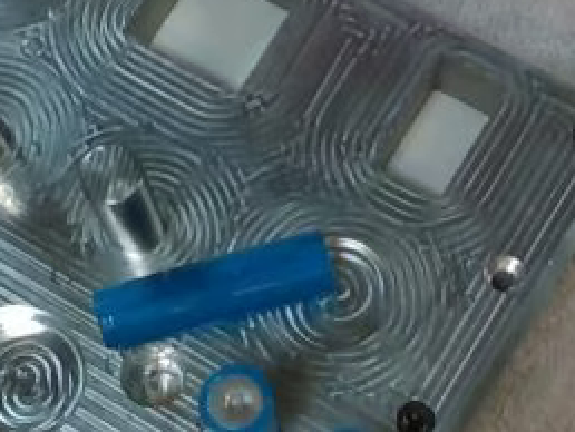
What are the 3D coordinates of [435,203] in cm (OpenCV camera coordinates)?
(4.1, -0.3, 38.6)

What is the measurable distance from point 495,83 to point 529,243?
4.8cm

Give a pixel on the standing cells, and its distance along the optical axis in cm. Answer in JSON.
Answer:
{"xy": [239, 404], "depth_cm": 32.3}

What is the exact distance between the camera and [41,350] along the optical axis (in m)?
0.377

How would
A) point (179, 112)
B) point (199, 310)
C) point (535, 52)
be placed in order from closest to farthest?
1. point (199, 310)
2. point (179, 112)
3. point (535, 52)

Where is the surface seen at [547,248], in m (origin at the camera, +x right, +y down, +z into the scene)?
(0.070, 0.009, 0.382)

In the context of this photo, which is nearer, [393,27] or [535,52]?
[393,27]

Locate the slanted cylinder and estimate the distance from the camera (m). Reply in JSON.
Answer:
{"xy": [217, 292], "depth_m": 0.361}

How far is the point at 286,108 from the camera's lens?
0.397 m

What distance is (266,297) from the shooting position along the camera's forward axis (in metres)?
0.362

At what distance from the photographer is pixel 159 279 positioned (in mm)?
365

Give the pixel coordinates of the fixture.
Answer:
(74,150)

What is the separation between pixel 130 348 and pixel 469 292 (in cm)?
9.4

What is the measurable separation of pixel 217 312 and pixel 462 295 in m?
0.068

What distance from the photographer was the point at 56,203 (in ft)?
1.276

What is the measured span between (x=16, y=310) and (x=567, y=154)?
16.0cm

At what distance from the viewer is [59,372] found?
374mm

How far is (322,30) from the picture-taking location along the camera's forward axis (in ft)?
1.326

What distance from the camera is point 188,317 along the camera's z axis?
1.187ft

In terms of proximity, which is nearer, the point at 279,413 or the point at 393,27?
the point at 279,413
